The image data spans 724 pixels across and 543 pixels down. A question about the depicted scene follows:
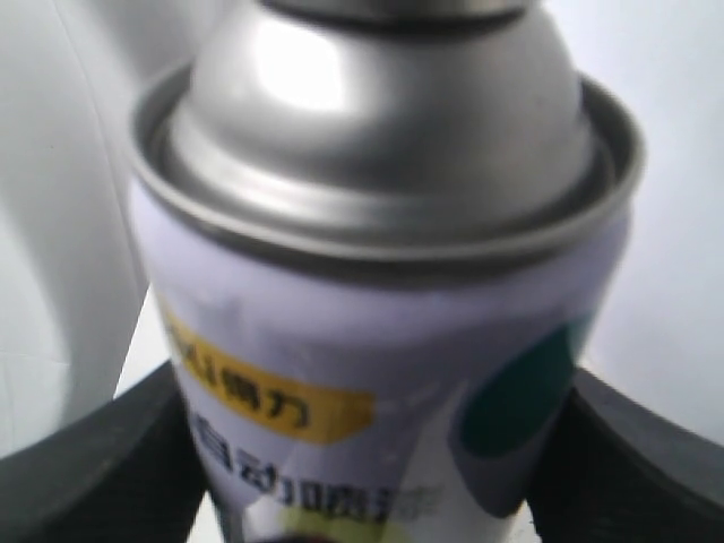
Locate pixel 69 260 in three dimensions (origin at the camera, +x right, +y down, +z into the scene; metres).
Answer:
(-0.375, 0.018, 0.725)

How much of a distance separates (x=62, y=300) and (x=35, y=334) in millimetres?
65

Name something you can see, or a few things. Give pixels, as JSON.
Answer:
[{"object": "spray can", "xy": [373, 338]}]

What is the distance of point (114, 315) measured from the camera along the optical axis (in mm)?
804

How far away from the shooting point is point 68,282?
0.74m

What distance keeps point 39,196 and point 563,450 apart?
28.14 inches

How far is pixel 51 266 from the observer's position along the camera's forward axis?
0.72 meters

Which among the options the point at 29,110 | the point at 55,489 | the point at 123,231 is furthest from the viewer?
the point at 123,231

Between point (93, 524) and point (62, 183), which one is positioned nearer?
point (93, 524)

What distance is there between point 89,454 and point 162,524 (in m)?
0.02

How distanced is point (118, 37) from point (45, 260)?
0.974 feet

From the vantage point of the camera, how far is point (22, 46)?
572 mm

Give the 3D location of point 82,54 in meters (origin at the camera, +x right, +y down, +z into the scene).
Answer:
(-0.295, -0.203, 0.597)

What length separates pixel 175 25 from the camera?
2.070ft

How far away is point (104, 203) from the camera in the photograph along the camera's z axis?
0.71 metres

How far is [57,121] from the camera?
629 millimetres

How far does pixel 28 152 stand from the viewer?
2.078ft

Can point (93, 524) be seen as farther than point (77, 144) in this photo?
No
